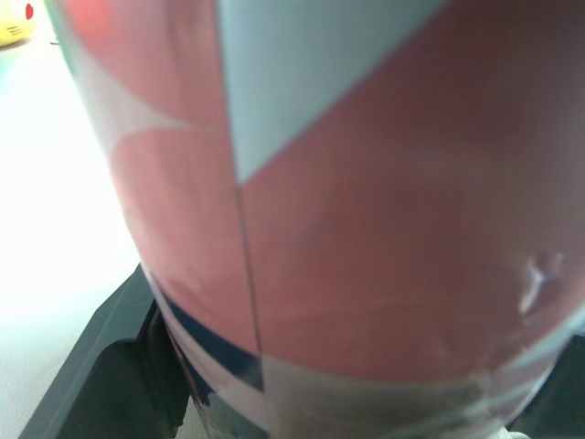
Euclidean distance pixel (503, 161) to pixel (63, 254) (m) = 0.12
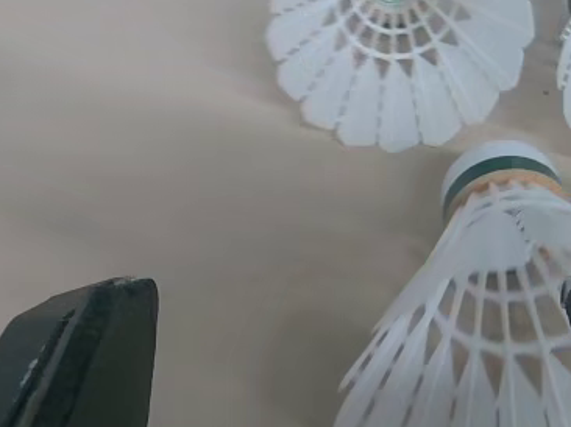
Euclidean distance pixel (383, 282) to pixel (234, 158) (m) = 0.06
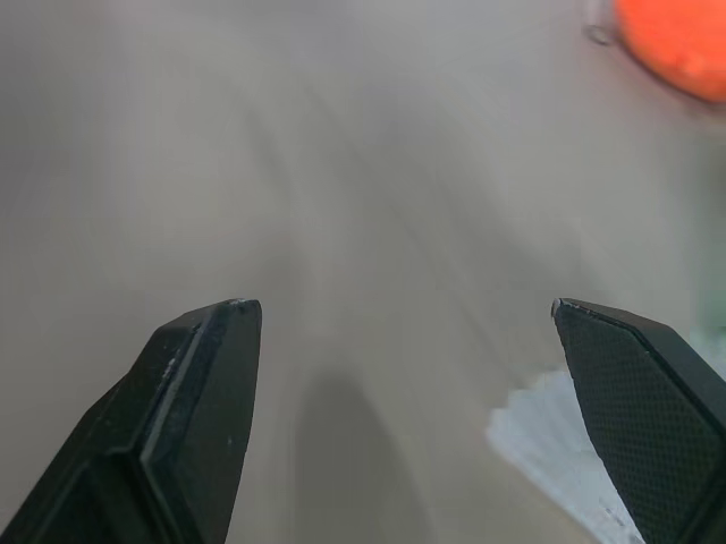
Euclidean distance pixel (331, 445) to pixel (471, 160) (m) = 0.13
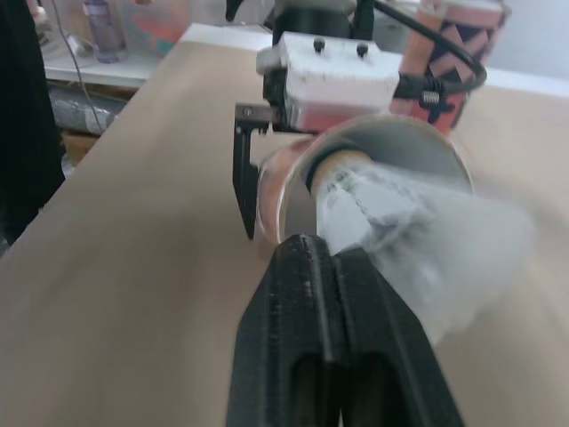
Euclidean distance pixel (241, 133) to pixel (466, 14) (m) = 0.20
